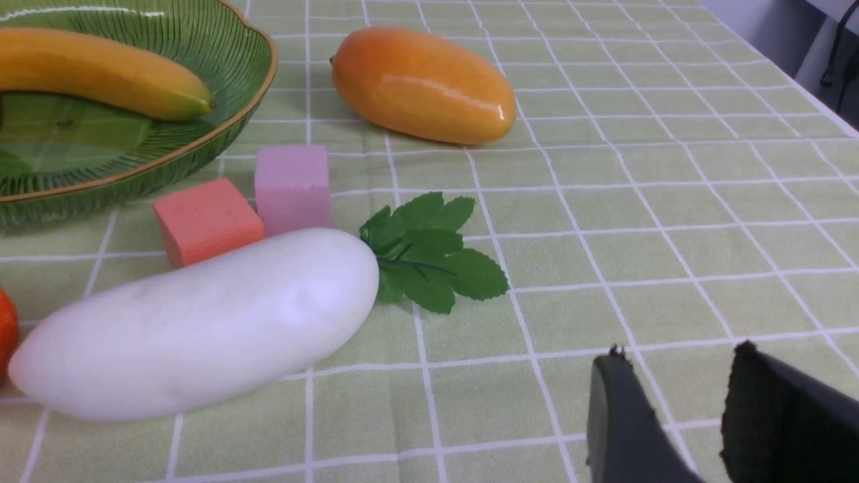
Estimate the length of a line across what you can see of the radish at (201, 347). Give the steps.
True size ≈ 4.9 cm
Edges: (177, 270), (219, 401)
Size in pixels = √((219 - 177)² + (401 - 270)²) = 138 px
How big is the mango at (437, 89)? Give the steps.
True size ≈ 11.8 cm
Edges: (332, 58), (516, 114)
Size in pixels = √((516 - 332)² + (114 - 58)²) = 192 px
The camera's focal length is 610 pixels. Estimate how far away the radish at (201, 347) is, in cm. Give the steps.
Depth = focal length × true size / size in pixels = 610 × 4.9 / 138 = 21.7 cm
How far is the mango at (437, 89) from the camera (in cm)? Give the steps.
Depth = focal length × true size / size in pixels = 610 × 11.8 / 192 = 37.5 cm
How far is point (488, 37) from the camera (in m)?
0.503
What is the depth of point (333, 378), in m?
0.250
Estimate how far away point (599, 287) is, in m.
0.302
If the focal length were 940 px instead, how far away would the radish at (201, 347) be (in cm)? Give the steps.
Depth = focal length × true size / size in pixels = 940 × 4.9 / 138 = 33.4 cm
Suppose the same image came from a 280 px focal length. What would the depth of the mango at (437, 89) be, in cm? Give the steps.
Depth = focal length × true size / size in pixels = 280 × 11.8 / 192 = 17.2 cm
